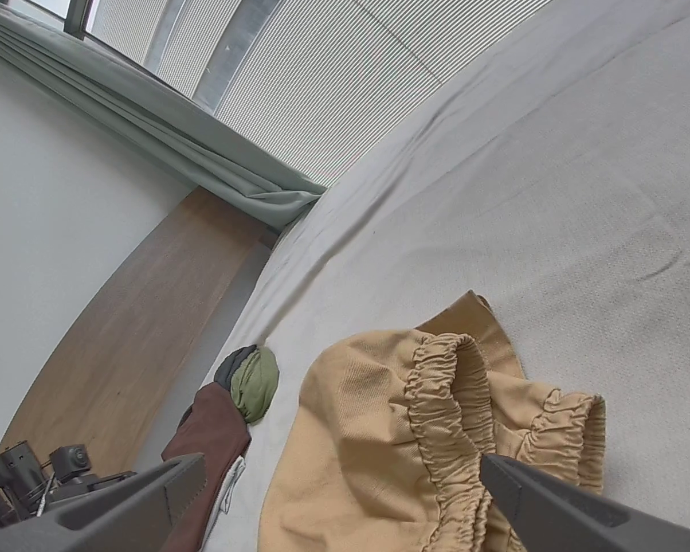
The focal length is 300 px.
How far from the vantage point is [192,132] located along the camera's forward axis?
1.10 metres

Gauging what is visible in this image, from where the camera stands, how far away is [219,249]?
1219 mm

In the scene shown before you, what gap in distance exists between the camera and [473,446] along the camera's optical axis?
119 mm

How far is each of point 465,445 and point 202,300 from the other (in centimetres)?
112.2

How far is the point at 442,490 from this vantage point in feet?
0.40

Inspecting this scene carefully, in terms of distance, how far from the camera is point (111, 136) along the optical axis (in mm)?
1135

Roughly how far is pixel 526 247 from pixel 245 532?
1.373 ft

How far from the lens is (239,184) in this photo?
122.3cm

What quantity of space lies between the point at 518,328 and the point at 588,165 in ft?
0.53

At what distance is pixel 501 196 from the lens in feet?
0.92

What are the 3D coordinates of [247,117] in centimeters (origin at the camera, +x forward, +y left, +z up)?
(113.7, 39.7, 66.2)

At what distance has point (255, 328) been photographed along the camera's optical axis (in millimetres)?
748

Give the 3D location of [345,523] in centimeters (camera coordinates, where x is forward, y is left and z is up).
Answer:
(15.3, -0.1, -15.8)

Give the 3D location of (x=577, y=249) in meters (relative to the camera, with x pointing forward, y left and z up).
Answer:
(0.174, -0.160, 0.022)

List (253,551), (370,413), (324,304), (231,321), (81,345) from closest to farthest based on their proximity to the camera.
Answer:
(370,413) < (253,551) < (324,304) < (81,345) < (231,321)

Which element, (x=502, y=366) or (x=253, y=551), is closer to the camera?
(x=502, y=366)

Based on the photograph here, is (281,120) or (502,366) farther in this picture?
(281,120)

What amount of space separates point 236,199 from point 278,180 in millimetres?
198

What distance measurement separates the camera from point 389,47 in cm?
90.7

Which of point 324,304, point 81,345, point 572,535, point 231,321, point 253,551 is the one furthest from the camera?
point 231,321

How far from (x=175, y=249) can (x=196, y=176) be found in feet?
1.12

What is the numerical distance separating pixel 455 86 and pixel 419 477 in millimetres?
879

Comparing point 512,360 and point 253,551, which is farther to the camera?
point 253,551
